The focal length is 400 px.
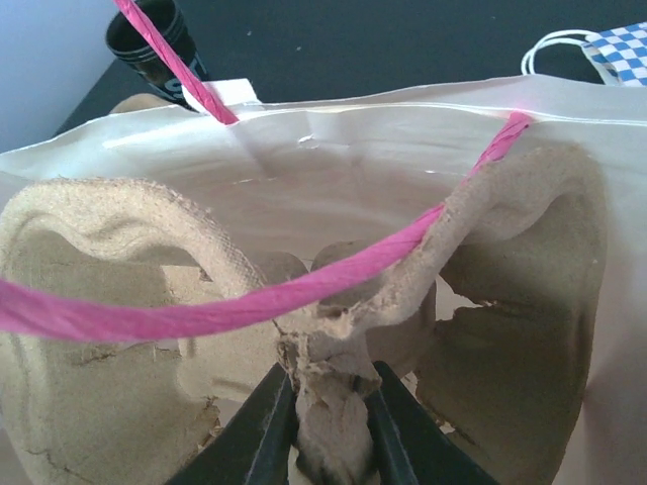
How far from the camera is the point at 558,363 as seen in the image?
0.133 metres

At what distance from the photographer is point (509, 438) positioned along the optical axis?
131 mm

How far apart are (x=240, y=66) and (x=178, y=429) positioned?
490mm

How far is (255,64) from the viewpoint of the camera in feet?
1.680

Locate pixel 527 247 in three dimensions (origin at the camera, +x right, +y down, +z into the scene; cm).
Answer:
(6.6, 0.1, 12.6)

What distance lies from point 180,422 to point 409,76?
426mm

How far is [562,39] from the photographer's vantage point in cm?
40.0

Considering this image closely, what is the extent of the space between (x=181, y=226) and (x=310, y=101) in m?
0.415

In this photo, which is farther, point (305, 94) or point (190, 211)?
point (305, 94)

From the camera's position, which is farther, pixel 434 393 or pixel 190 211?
pixel 434 393

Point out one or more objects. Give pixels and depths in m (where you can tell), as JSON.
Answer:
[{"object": "brown moulded-pulp cup carrier", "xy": [111, 275], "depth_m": 0.126}, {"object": "pale pink paper bag", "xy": [354, 141]}]

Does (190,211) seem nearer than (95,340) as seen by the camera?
Yes

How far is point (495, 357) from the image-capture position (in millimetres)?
140

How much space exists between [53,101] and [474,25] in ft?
1.988

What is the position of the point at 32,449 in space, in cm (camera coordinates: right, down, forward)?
(-8.5, 6.1, 11.5)

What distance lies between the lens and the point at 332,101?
0.456 m

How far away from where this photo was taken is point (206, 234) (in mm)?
76

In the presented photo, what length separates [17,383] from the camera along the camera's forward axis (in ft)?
0.374
